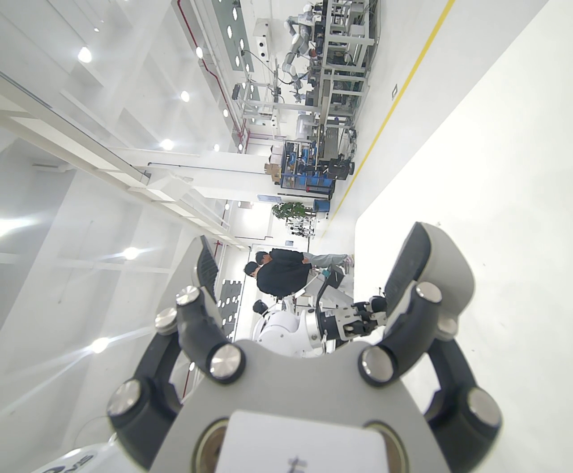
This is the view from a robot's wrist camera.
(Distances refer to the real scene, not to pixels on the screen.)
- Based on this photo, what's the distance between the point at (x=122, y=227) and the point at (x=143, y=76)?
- 3.18 meters
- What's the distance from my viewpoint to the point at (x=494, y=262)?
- 0.23 meters
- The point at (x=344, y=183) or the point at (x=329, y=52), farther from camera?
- the point at (x=344, y=183)
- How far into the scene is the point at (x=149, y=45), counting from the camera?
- 3.78 meters
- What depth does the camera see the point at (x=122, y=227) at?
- 4.41 meters
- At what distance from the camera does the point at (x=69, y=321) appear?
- 3.43 meters
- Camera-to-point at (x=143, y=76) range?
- 4.07 meters
